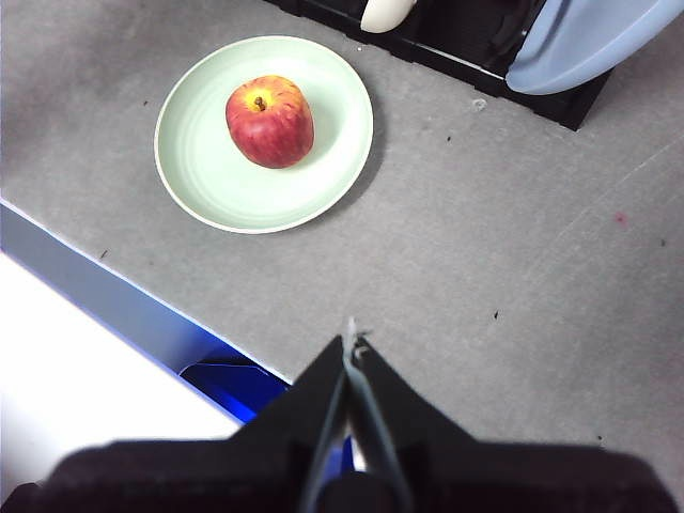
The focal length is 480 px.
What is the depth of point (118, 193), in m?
0.454
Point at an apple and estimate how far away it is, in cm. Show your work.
Position in the image: (269, 121)
Edge pixels: (249, 80), (292, 165)
Apparent span = √((292 − 249)² + (165 − 80)²) = 95 px
Real span ≈ 7.6 cm
Distance from the camera = focal length × real span ÷ apparent span = 480 × 7.6 ÷ 95 = 38.4 cm
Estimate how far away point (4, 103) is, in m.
0.496
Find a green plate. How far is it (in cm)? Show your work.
Position in the image: (214, 182)
Edge pixels: (155, 134), (372, 134)
Apparent span = 372 − 155 = 217 px
Real span ≈ 19.7 cm
Distance from the camera = focal length × real span ÷ apparent span = 480 × 19.7 ÷ 217 = 43.6 cm
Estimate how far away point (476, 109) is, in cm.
44.4
